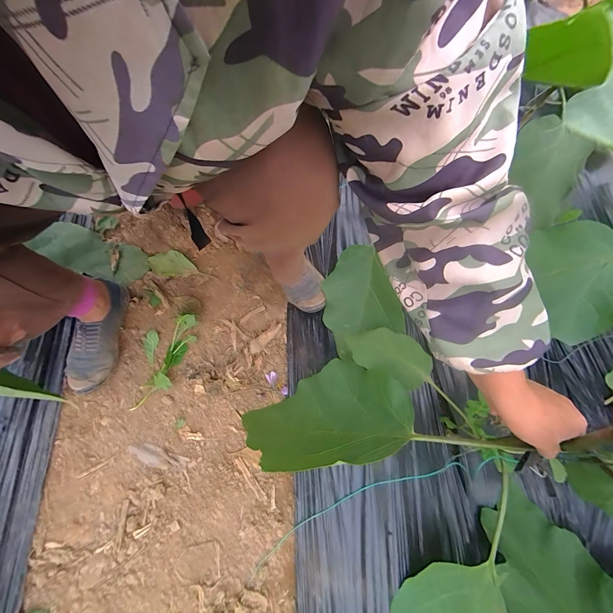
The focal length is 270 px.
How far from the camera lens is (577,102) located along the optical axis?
18.6 centimetres

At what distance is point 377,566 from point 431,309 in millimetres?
437

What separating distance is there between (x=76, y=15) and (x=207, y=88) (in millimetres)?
52

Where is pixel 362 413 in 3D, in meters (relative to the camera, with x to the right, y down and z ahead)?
(0.085, 0.162, 0.405)

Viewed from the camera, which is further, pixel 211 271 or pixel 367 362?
pixel 211 271

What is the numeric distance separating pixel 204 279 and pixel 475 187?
1.983ft

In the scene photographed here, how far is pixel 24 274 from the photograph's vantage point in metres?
0.36

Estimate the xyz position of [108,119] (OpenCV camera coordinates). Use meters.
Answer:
(-0.103, -0.097, 0.138)

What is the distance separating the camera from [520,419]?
0.28m

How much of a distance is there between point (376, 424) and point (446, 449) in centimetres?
28.5

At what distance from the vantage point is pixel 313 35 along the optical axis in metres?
0.12

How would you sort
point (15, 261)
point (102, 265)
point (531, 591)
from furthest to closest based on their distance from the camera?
point (102, 265) > point (531, 591) > point (15, 261)

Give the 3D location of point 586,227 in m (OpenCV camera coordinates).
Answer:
(0.442, -0.124, 0.419)

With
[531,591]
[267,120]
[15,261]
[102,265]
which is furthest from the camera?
[102,265]

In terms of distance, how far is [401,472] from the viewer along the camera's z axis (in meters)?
0.46

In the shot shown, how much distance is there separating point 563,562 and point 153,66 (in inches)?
34.34

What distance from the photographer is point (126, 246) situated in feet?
2.15

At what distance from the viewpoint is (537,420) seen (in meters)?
0.28

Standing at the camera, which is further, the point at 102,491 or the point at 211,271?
the point at 211,271

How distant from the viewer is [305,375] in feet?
1.80

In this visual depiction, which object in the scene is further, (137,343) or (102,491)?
(137,343)

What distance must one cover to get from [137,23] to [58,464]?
0.70 metres

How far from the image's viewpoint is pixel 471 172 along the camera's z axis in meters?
0.21
